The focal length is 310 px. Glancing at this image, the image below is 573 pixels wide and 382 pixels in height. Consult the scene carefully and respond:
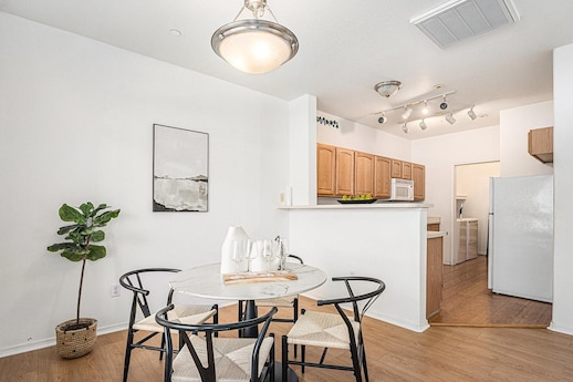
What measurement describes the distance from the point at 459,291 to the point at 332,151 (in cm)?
265

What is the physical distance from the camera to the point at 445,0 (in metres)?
2.33

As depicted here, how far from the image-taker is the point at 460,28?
2612 mm

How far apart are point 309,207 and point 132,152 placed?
2.03 m

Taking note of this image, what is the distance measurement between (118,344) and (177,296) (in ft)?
2.85

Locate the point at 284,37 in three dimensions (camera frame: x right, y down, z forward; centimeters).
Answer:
(-1, -83, 174)

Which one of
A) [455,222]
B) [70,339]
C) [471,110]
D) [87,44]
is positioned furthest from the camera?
[455,222]

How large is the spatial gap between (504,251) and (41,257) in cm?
513

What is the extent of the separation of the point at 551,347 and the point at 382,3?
3054 millimetres

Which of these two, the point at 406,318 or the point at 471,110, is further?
the point at 471,110

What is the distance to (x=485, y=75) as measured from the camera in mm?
3588

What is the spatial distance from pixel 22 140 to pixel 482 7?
366 cm

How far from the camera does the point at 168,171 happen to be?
3.24m

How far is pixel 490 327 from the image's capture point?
2884 millimetres

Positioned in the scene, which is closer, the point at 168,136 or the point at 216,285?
the point at 216,285

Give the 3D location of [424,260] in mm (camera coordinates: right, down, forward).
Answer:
(1300, 662, 2873)

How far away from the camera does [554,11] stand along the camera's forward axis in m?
2.45

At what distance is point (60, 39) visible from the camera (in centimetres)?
273

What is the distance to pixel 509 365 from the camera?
2.17 metres

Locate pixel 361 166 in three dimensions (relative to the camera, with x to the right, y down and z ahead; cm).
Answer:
(124, -39, 516)

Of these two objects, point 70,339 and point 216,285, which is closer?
point 216,285

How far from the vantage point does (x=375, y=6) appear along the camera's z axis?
7.93 ft

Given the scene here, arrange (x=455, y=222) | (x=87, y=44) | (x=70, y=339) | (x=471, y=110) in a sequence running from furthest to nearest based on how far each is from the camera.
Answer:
(x=455, y=222) → (x=471, y=110) → (x=87, y=44) → (x=70, y=339)
